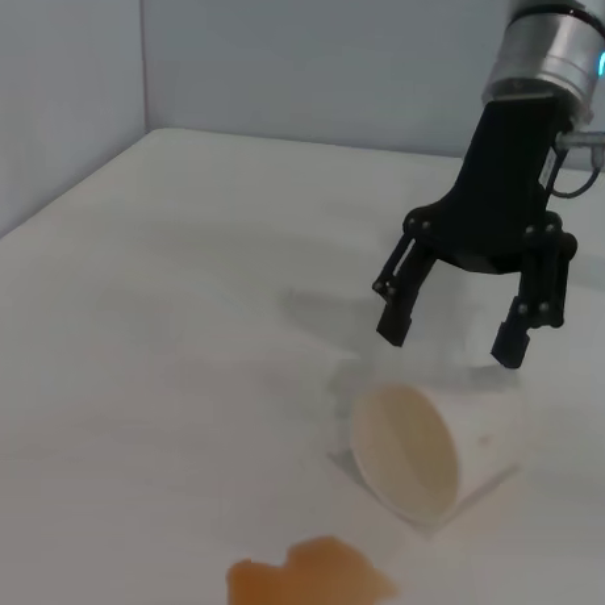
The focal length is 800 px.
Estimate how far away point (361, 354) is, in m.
0.555
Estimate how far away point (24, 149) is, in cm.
73.9
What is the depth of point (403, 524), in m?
0.416
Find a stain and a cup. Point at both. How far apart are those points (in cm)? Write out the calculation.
Stain: at (308, 580), depth ≈ 38.3 cm
Cup: at (407, 449), depth ≈ 42.7 cm
Difference across the image ≈ 7.9 cm
Depth difference = 42.7 − 38.3 = 4.4 cm
Total distance = √(difference across the image² + depth difference²) = √(7.9² + 4.4²) = 9.0 cm
